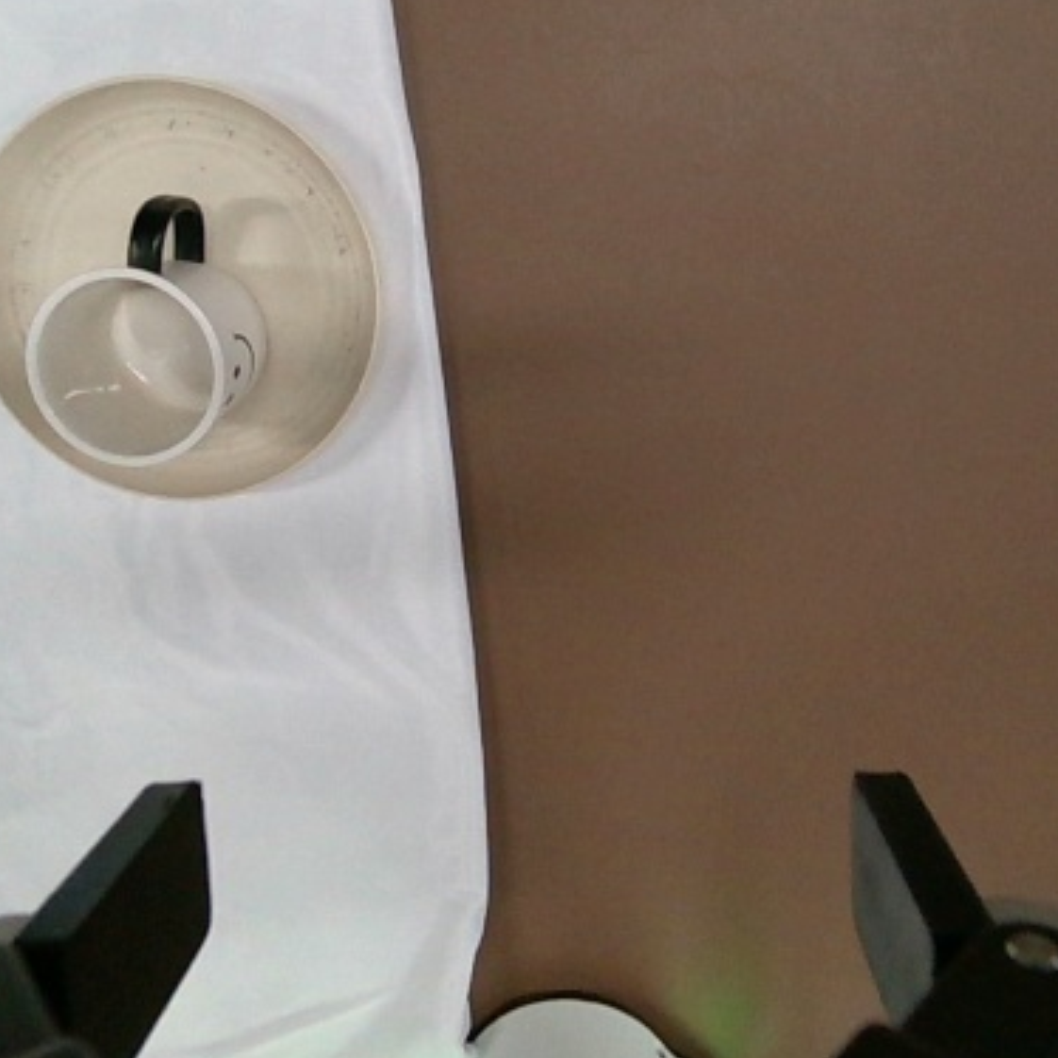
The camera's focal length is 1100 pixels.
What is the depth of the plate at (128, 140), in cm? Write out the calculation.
Actual span ≈ 22.4 cm
Edge pixels: (169, 80), (169, 496)
Apparent span = 496 - 80 = 416 px
Depth = focal length × actual span / apparent span = 1100 × 22.4 / 416 = 59.2 cm
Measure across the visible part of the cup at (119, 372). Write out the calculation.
Actual span ≈ 11.3 cm
Edge pixels: (56, 433), (225, 273)
Apparent span = √((225 - 56)² + (433 - 273)²) = 233 px
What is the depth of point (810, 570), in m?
0.64
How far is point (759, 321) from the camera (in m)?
0.60
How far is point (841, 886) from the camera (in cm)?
68.0
